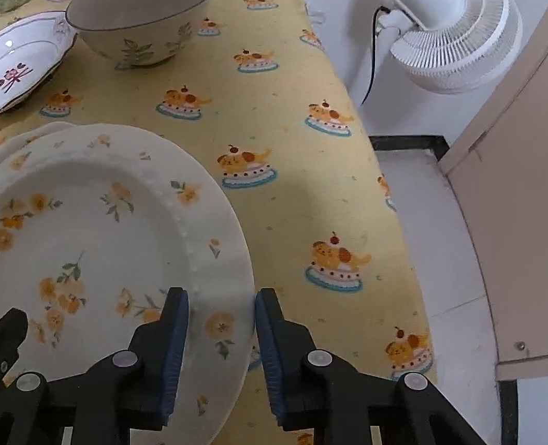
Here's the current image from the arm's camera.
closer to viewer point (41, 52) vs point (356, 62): point (41, 52)
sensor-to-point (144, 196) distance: 14.3 cm
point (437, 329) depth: 92.8 cm
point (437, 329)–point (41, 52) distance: 118.5 cm
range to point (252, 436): 14.7 cm
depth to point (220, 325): 11.9 cm
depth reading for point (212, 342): 11.7 cm
